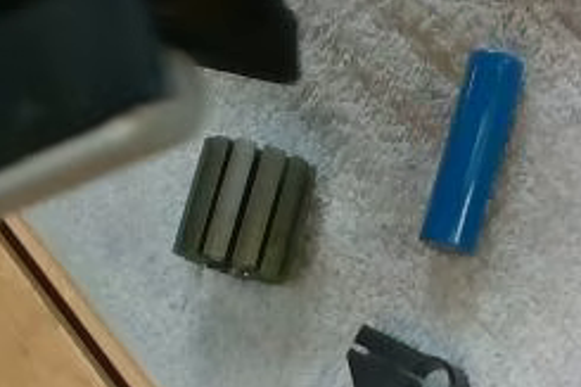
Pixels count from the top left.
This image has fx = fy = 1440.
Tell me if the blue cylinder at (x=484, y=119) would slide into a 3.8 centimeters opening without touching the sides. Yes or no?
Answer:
Yes.
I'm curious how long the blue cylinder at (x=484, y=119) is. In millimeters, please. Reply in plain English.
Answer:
Physically, the blue cylinder at (x=484, y=119) is about 65 millimeters in length.
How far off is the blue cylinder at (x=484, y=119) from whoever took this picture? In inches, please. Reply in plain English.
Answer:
The estimated depth of the blue cylinder at (x=484, y=119) from the camera is 18.3 inches.
